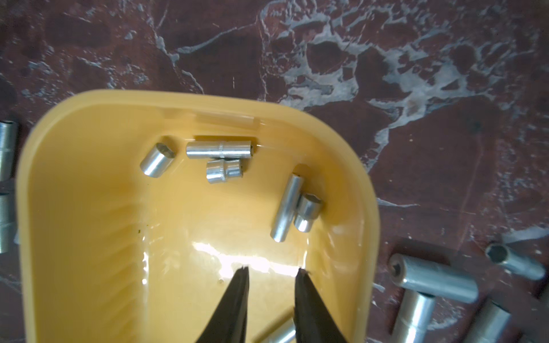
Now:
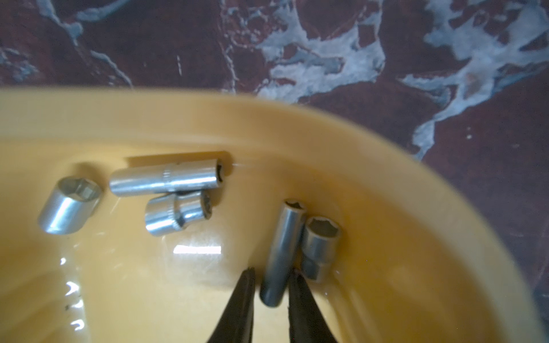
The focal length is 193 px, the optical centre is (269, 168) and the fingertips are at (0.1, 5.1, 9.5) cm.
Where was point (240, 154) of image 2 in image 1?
[265, 138]
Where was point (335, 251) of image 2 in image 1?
[318, 211]
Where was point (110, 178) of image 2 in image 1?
[185, 145]
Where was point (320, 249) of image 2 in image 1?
[309, 210]
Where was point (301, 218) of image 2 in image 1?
[301, 185]
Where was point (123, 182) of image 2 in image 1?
[194, 148]
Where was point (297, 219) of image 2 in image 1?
[298, 184]
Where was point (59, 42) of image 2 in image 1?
[164, 63]
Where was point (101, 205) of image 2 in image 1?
[173, 164]
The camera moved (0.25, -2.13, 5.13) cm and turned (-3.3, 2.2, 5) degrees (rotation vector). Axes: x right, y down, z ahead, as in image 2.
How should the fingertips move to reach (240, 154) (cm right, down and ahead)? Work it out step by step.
Same point in image 1: (265, 138)
Lens distortion: small, but non-square pixels can throw off triangulation
Depth ~ 8.9 cm
Right of the camera = (x - centre x) * depth / focal length = (240 - 269) * 8.9 / 193 = -1.3 cm
Down from the camera = (y - centre y) * depth / focal length = (154 - 168) * 8.9 / 193 = -0.6 cm
Offset = (right, down, depth) - fingertips = (-1.3, -0.6, 8.9) - (0.1, 5.1, 9.5) = (-1.4, -5.7, -0.6) cm
Between the fingers? no
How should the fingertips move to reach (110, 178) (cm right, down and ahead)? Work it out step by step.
Same point in image 1: (185, 145)
Lens distortion: small
With the camera's turn undone = (185, 145) rotated by (3.3, -2.2, -5) degrees = (173, 141)
Shift in x = 173 - 110 = 63 px
Pixels from centre = 173 - 269 = -96 px
Depth = (focal length * move right - pixels from centre * move ahead) / shift = (193 * 0.25 - (-96) * 5.13) / 63 = (48.25 - (-492.48)) / 63 = 540.73 / 63 = 8.6 cm
Right of the camera = (x - centre x) * depth / focal length = (110 - 269) * 8.6 / 193 = -7.1 cm
Down from the camera = (y - centre y) * depth / focal length = (178 - 168) * 8.6 / 193 = 0.4 cm
Offset = (right, down, depth) - fingertips = (-7.1, 0.4, 8.6) - (0.1, 5.1, 9.5) = (-7.2, -4.7, -0.9) cm
Between the fingers? no
